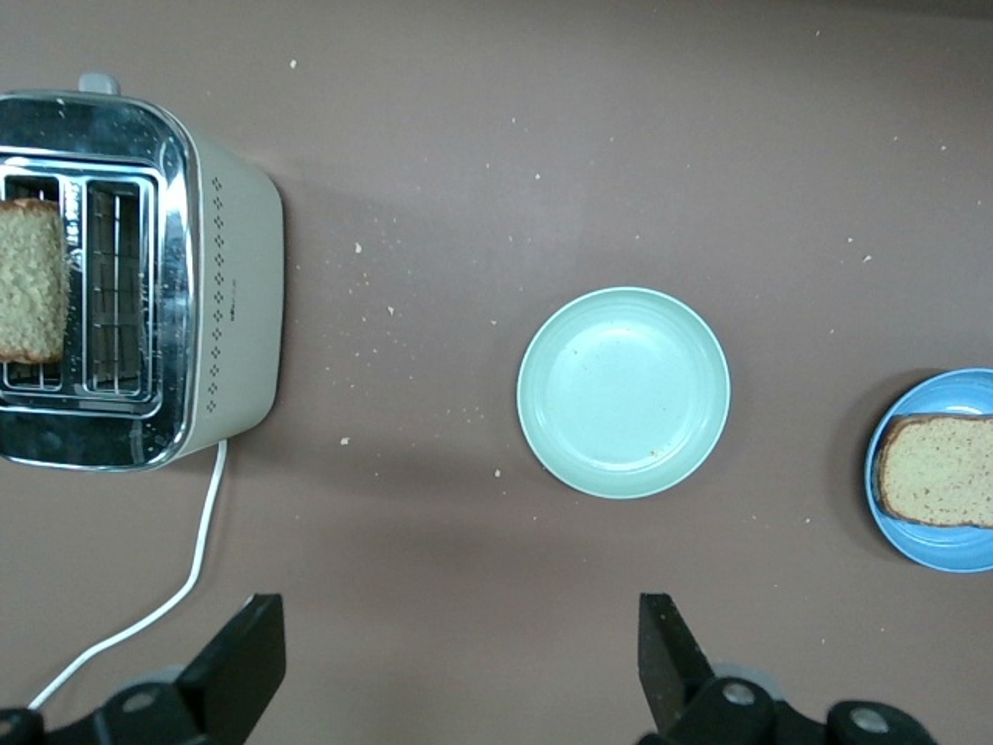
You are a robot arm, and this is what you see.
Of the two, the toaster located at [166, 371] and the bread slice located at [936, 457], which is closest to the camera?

the toaster

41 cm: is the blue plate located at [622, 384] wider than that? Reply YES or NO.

NO

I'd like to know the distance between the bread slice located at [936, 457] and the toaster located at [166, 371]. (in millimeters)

662 mm

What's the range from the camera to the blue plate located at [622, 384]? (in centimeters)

57 cm

